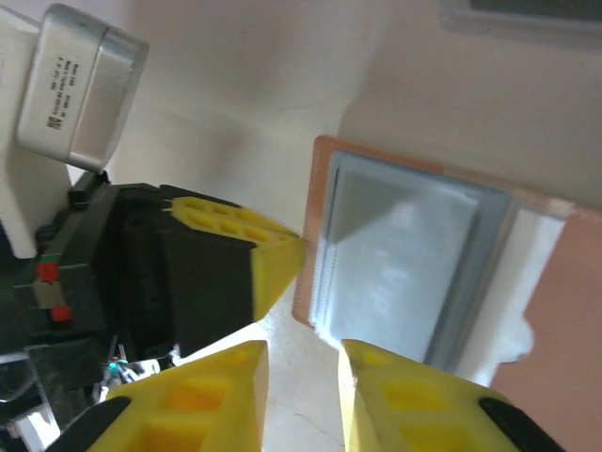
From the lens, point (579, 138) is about 11.0 cm away.
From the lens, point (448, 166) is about 13.7 cm away.
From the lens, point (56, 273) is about 10.3 cm away.
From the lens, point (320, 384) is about 21.8 cm away.
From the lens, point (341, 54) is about 15.3 cm away.
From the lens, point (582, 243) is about 11.2 cm away.
